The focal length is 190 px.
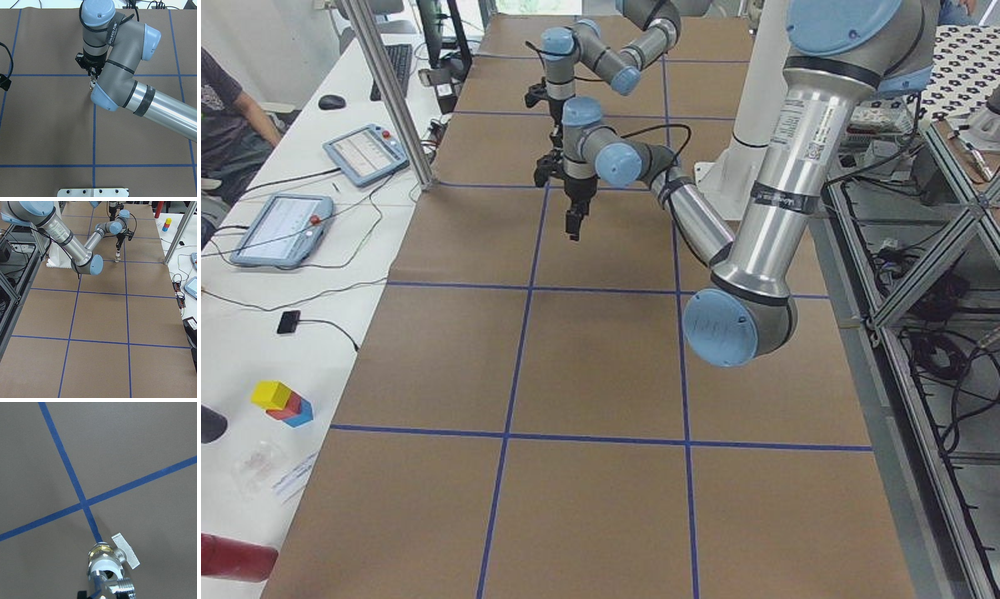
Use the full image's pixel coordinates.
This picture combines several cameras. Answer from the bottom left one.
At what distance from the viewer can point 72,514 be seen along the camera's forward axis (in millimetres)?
285

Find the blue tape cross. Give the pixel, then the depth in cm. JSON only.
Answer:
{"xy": [83, 502], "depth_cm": 28.5}

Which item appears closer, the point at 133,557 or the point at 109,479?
the point at 133,557

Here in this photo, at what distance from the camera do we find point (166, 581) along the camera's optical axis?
290 mm

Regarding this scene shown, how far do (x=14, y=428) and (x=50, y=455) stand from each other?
6.8 centimetres

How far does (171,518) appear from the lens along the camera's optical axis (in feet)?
0.939

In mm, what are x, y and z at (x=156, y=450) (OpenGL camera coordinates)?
(84, 72, -282)

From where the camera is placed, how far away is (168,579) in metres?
0.290

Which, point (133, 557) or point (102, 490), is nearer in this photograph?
point (133, 557)

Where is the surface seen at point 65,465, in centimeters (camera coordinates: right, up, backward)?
(-5.0, 5.2, -28.2)

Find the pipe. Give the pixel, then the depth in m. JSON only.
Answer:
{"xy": [121, 585], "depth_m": 0.161}

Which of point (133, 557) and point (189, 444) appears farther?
point (189, 444)

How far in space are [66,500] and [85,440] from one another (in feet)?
0.307

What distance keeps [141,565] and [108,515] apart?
9.0 cm

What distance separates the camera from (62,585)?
0.290 metres

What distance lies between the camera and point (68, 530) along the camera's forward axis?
0.286 m

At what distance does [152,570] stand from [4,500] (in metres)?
0.249

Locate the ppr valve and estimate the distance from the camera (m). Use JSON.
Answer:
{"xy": [104, 560], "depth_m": 0.211}

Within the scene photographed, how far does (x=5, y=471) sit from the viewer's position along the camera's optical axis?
0.282 metres

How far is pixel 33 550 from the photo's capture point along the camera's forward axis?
0.287m
